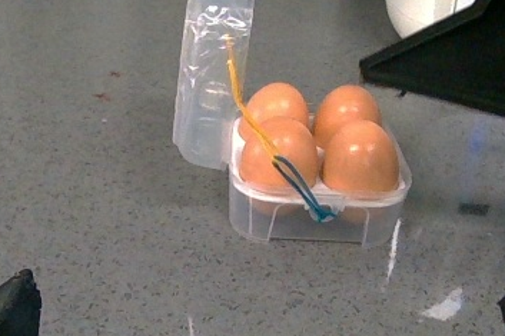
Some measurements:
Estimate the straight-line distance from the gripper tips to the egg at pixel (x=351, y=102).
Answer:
about 25.6 cm
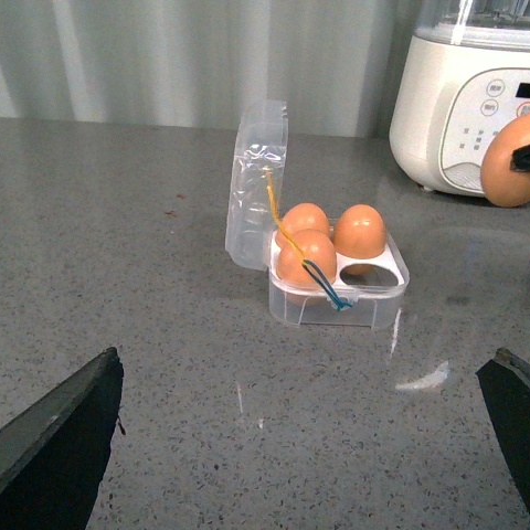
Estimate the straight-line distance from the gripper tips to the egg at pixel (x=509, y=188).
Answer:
about 20.3 cm
